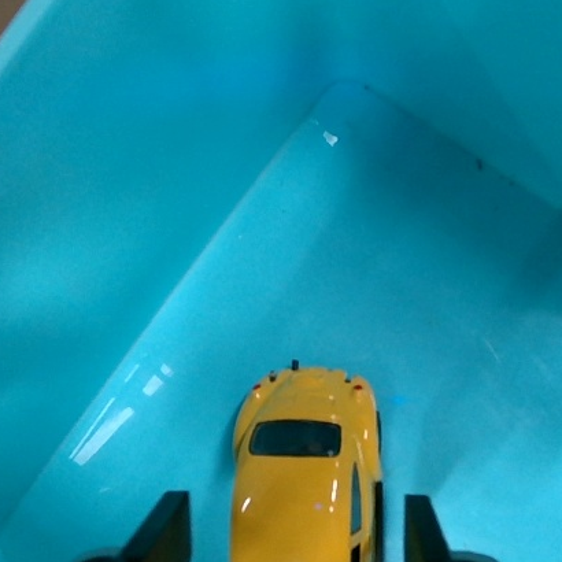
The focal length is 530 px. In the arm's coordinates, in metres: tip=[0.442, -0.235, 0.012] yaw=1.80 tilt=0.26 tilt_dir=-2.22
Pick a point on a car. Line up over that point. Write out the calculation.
Car: pixel (304, 516)
Spot straight below the gripper: (300, 518)
Error right in the image ≈ 0.006 m
Error up in the image ≈ 0.006 m
Image right, in the arm's axes = (cos(yaw), sin(yaw)) = (cos(1.80), sin(1.80)) = (-0.227, 0.974)
Image up, in the arm's axes = (-sin(yaw), cos(yaw)) = (-0.974, -0.227)
Move = error right × image right + error up × image up = 0.006 × (-0.227, 0.974) + 0.006 × (-0.974, -0.227) = (-0.007, 0.004) m
Target = tip + move = (0.442, -0.235) + (-0.007, 0.004) = (0.435, -0.231) m
Distance to move = √((-0.007)² + 0.004²) = 0.008 m
Lined up to begin with (within 0.02 m)? 0.008 < 0.02, so yes
